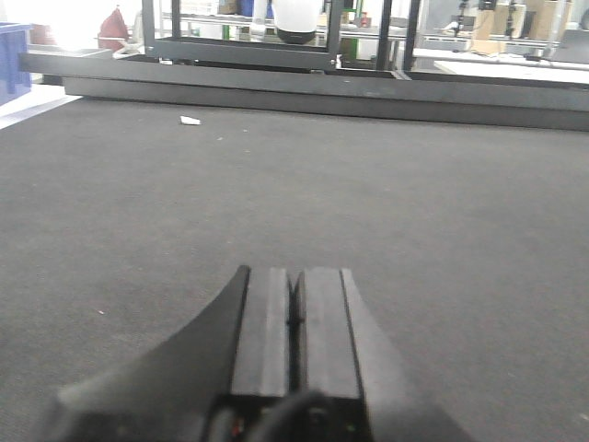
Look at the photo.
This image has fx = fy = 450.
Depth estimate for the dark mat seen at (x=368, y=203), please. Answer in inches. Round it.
21 inches.

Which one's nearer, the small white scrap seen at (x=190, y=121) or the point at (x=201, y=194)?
The point at (x=201, y=194).

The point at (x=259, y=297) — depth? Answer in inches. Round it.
4 inches.

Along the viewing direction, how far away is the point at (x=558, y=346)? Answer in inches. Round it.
13 inches.

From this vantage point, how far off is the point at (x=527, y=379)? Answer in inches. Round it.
12 inches.

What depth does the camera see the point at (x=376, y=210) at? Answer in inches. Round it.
21 inches.

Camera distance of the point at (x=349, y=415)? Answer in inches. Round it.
3 inches.

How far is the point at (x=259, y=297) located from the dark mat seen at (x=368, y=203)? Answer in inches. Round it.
18 inches.

